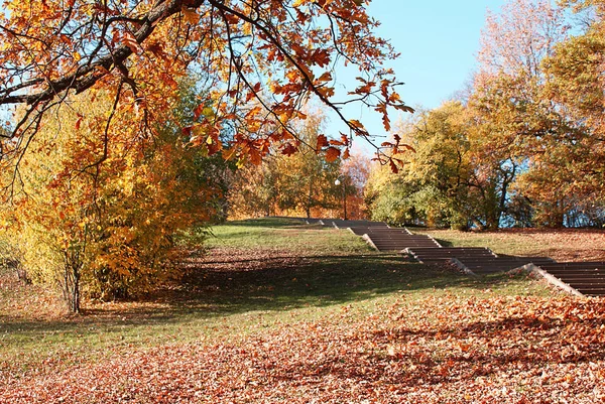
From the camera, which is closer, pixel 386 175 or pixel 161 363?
pixel 161 363

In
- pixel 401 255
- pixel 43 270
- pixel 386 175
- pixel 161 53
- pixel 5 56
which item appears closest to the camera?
pixel 161 53

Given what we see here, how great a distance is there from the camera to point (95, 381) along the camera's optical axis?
695 cm

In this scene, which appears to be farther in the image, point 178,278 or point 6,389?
point 178,278

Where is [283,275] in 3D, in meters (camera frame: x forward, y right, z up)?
(17.27, -0.61, -2.39)

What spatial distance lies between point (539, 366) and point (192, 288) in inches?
458

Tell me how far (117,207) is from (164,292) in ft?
13.2

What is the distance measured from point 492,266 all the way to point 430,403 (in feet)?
42.4

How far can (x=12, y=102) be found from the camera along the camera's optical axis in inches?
213

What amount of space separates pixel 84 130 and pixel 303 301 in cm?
680

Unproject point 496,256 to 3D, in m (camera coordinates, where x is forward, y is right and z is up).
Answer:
(19.08, 6.97, -1.95)

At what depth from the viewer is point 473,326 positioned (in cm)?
795

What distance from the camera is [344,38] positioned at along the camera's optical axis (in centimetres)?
947

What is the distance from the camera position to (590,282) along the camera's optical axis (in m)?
11.8

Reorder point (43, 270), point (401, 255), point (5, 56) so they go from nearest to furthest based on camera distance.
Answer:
1. point (5, 56)
2. point (43, 270)
3. point (401, 255)

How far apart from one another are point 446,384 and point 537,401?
98 cm

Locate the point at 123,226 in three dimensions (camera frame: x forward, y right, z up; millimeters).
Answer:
(13219, -4452, -602)

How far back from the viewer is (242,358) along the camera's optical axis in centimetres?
730

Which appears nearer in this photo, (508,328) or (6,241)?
(508,328)

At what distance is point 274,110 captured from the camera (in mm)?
3703

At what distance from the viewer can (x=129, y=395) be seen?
6082 millimetres

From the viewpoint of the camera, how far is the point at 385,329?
8.22m

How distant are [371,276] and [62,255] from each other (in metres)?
8.67
